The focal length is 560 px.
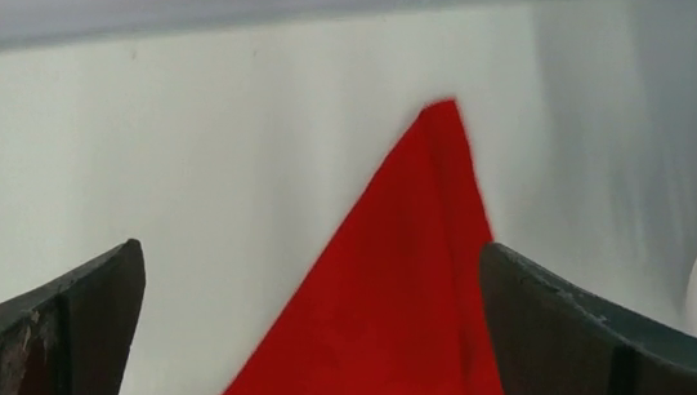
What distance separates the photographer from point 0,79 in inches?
11.83

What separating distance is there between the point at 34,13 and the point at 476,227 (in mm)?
262

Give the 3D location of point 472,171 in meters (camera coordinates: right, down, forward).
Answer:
(0.058, -0.013, 0.265)

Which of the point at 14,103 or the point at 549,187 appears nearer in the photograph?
the point at 549,187

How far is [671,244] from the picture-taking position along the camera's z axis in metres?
0.25

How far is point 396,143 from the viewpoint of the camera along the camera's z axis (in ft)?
0.90

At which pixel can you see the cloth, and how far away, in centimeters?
(384, 303), 25.6 centimeters

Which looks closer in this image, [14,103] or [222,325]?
[222,325]

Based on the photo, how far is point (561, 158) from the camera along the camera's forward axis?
26.5cm

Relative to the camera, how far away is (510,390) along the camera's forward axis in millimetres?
129

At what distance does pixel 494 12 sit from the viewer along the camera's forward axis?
283 mm

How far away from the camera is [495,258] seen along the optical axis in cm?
13.8

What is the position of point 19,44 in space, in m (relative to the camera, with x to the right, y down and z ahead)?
(-0.187, -0.087, 0.304)

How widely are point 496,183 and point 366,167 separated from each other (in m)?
0.06

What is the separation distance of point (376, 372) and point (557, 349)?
158 mm

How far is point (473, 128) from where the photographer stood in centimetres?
27.1

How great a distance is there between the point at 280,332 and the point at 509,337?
149 millimetres
